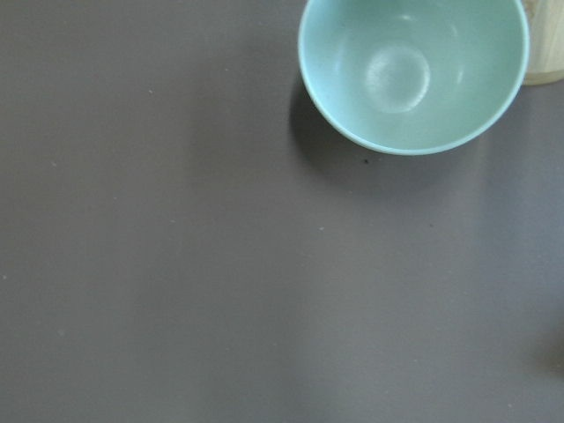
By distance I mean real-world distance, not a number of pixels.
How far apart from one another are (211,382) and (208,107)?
0.202 metres

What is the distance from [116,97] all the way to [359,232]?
20.7 centimetres

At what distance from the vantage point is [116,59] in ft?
1.011

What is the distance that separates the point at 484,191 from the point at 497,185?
10 millimetres

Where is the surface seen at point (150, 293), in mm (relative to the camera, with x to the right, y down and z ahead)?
(-98, 61, 301)

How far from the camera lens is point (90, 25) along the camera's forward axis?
12.21 inches

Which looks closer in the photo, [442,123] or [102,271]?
[442,123]

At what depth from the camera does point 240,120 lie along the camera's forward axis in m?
0.301

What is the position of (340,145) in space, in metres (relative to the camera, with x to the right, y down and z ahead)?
(0.042, -0.047, 0.296)

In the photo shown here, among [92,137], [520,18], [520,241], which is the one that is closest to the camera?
[520,18]

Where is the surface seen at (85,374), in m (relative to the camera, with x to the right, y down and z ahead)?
(-0.147, 0.122, 0.302)

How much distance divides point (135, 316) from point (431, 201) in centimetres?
23.1

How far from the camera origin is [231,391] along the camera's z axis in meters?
0.295

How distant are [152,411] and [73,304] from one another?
0.323 ft

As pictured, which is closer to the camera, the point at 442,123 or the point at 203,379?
the point at 442,123

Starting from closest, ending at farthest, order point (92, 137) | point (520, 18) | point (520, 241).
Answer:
point (520, 18) < point (520, 241) < point (92, 137)

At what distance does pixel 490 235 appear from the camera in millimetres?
287

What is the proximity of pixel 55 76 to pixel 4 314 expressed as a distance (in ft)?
0.607

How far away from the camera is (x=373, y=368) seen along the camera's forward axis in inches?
11.40

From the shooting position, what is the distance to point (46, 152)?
0.309 meters

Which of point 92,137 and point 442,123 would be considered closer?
point 442,123

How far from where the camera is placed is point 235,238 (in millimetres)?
298

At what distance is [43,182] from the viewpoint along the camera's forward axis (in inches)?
12.15
